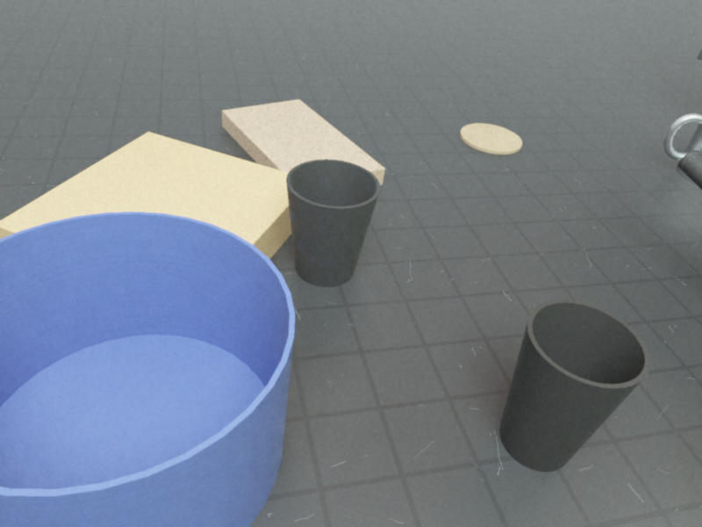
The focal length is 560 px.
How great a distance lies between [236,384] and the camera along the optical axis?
409 millimetres

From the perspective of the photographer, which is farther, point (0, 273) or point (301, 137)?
point (301, 137)

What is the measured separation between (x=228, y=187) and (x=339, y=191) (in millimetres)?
113

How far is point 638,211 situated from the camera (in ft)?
2.232

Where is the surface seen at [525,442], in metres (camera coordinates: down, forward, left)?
(0.118, 0.371, -0.115)

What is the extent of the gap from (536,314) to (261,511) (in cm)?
21.0

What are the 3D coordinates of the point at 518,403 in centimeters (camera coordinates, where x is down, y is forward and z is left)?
(9.1, 36.4, -10.9)

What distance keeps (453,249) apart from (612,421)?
223 millimetres

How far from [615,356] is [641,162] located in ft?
1.732

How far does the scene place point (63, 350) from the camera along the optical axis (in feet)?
1.336

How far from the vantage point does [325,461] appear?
37.2 centimetres

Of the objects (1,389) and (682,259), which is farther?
(682,259)

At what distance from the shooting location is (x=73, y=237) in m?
0.365

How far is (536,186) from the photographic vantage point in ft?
2.299

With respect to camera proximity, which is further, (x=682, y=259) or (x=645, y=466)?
(x=682, y=259)

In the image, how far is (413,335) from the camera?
0.473 meters

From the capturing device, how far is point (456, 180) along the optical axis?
69.1 centimetres
